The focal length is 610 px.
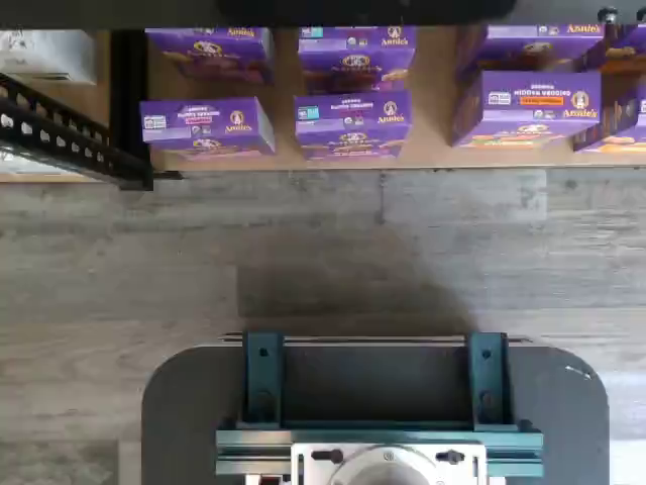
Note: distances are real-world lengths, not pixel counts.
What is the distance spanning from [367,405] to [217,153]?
415 mm

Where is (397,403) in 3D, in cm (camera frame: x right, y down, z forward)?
(7.3, 16.6, 67.7)

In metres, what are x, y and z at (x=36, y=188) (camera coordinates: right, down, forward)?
(-0.492, -0.109, 1.024)

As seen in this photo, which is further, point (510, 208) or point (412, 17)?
point (510, 208)

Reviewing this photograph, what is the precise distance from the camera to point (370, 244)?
3.285 feet

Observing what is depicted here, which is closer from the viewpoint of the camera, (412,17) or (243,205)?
(412,17)

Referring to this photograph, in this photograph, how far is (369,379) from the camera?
67.8 centimetres

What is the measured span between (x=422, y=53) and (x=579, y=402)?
549mm

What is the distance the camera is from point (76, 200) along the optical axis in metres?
1.021

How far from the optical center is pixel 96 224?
1021mm

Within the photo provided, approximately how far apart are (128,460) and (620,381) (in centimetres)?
81.8

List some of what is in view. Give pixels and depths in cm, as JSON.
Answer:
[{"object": "grey wood-look floor", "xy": [323, 252], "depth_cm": 100.5}]

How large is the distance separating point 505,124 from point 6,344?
867 mm

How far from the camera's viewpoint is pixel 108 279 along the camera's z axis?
1022 millimetres

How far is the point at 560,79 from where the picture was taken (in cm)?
71.3

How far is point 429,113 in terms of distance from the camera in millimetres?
927

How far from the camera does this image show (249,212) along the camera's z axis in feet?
3.312

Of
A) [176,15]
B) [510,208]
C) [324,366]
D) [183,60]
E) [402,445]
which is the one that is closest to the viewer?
[176,15]
